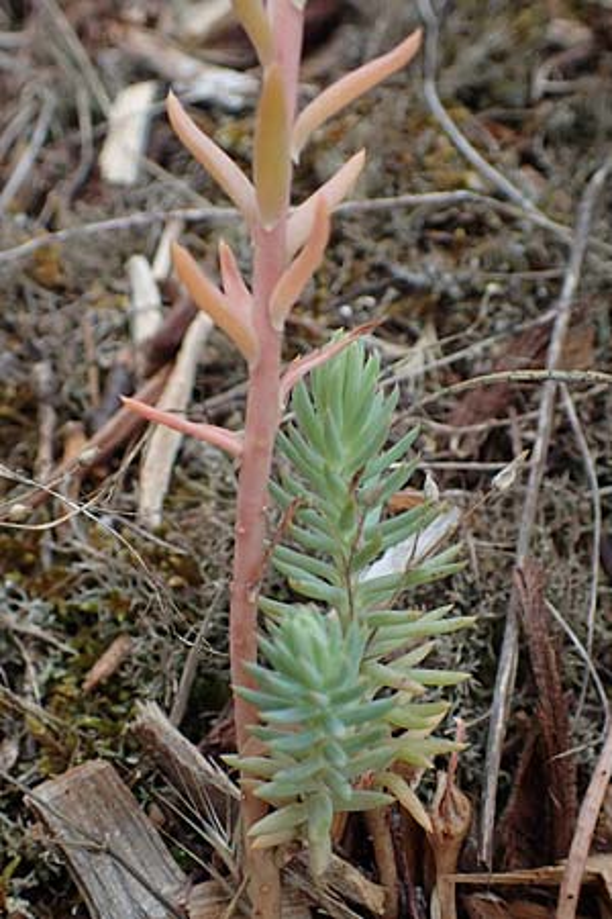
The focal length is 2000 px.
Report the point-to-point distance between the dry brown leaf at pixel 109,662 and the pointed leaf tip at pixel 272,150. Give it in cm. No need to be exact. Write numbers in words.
Eleven centimetres

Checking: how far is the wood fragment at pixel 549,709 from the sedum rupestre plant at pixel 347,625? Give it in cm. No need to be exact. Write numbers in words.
Five centimetres

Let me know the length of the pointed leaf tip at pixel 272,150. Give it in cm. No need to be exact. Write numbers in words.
Two centimetres

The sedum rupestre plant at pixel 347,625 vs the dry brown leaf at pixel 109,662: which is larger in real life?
The sedum rupestre plant

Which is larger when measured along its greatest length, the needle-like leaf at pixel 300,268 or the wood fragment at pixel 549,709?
The wood fragment

